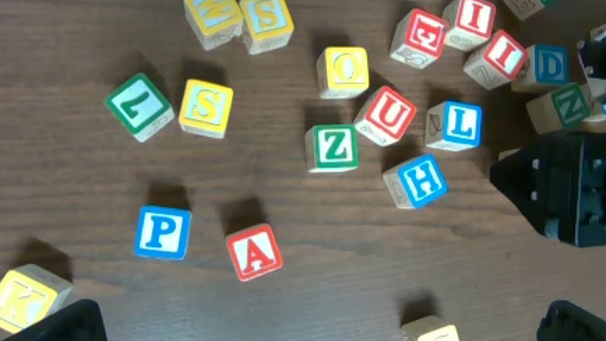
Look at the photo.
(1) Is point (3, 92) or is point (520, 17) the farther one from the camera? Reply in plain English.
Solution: Point (520, 17) is further away.
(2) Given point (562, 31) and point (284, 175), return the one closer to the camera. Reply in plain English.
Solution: Point (284, 175) is closest.
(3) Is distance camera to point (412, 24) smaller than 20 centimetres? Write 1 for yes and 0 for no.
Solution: 0
